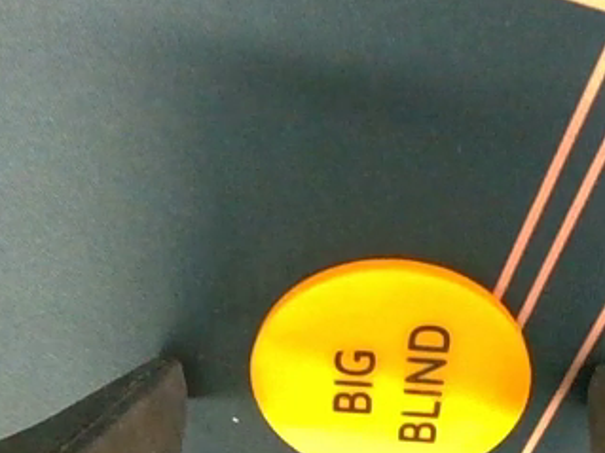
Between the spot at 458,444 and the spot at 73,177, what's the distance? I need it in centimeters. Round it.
8
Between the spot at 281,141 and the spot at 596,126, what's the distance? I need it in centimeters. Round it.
5
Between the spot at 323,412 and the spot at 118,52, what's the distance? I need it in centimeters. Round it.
7
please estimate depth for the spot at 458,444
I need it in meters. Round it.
0.15
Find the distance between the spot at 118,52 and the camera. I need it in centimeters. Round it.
12
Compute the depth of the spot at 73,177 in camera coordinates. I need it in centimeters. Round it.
13
